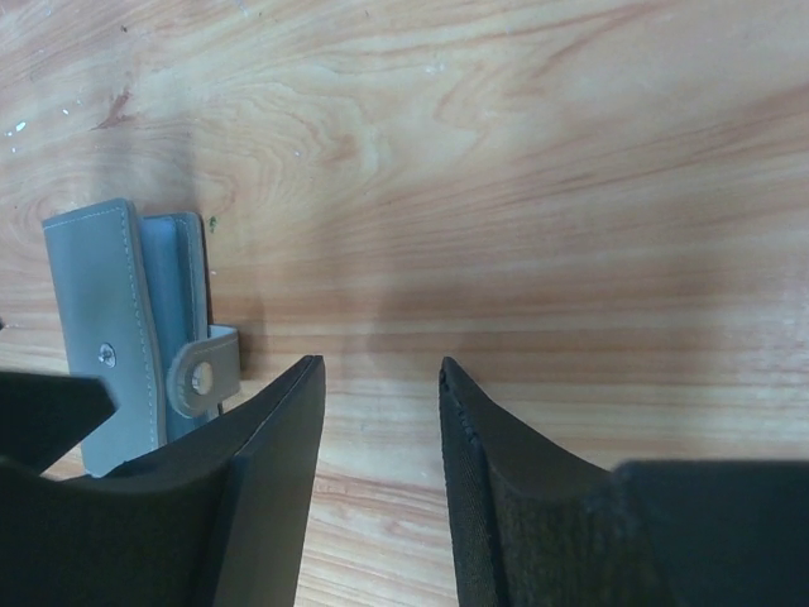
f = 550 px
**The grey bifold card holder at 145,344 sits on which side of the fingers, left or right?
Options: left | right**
left

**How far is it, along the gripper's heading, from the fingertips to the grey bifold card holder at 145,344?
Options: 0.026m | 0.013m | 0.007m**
0.026m

